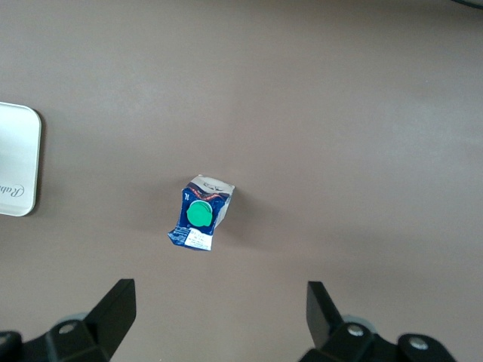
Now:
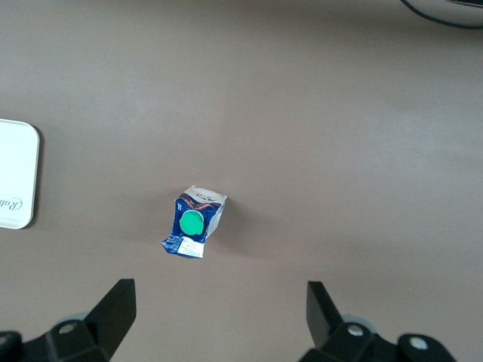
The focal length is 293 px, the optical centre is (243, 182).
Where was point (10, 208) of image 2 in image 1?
[12, 195]
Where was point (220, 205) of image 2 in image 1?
[228, 195]
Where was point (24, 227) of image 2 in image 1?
[26, 214]
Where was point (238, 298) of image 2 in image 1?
[244, 290]
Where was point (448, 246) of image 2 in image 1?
[463, 242]
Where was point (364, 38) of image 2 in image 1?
[382, 21]
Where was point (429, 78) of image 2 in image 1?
[451, 65]
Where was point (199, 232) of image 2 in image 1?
[207, 224]
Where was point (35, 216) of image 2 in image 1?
[37, 203]
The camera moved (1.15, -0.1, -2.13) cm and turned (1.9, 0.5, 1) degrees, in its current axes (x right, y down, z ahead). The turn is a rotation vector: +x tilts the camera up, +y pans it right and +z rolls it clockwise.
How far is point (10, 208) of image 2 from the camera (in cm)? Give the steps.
Same point in image 1: (12, 195)
Lens distortion: small
With the camera's turn undone = (12, 195) rotated by (-1.9, -0.5, -1) degrees = (8, 209)
Parallax in x = 8 - 10 = -2 px, too small to triangulate
Depth by eye ~ 59.5 cm
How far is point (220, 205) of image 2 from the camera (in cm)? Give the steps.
Same point in image 1: (228, 195)
Lens distortion: small
With the camera's turn undone = (228, 195) rotated by (-1.9, -0.5, -1) degrees = (226, 205)
Parallax in x = 226 - 220 = 6 px, too small to triangulate
Depth by eye ~ 48.5 cm
